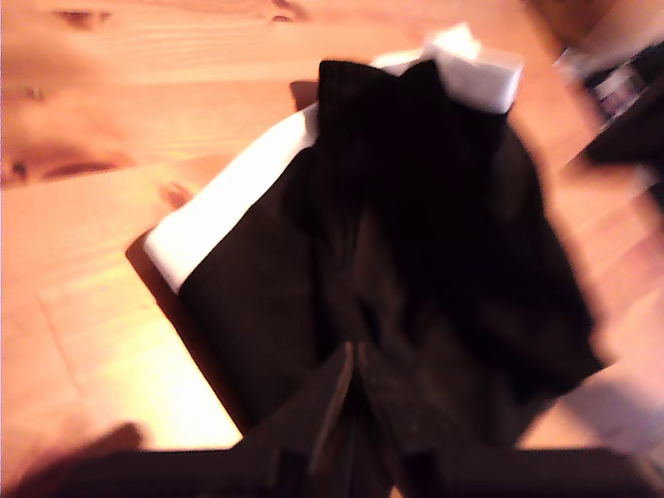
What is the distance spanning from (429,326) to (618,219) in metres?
0.34

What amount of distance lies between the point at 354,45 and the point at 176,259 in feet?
0.83

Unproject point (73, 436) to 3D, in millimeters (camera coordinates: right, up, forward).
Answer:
(-108, -71, 188)

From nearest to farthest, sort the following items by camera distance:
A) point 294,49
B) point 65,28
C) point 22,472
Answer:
point 22,472 < point 65,28 < point 294,49

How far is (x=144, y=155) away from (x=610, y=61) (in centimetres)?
84.1

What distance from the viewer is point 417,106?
0.969 ft

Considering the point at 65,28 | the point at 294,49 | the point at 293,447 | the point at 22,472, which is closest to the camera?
the point at 293,447

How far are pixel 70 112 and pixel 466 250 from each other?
239 millimetres

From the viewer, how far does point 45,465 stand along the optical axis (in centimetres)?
18.0

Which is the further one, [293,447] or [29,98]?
[29,98]

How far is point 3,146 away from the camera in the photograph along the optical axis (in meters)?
0.21

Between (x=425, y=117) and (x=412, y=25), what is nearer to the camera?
(x=425, y=117)

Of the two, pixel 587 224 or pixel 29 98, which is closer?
pixel 29 98

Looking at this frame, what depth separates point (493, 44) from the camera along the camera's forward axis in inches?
20.21

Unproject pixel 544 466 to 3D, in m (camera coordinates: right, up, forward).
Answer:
(0.023, -0.024, 0.054)

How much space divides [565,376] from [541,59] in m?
0.42

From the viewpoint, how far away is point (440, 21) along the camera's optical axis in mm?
469

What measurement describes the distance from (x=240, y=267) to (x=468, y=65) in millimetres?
183

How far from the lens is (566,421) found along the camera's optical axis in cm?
33.8

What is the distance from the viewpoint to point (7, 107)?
22.0 cm

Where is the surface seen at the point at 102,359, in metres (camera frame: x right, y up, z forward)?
(-0.104, -0.044, 0.204)

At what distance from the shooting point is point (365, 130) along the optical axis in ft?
1.00

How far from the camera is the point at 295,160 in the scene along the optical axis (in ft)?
0.94
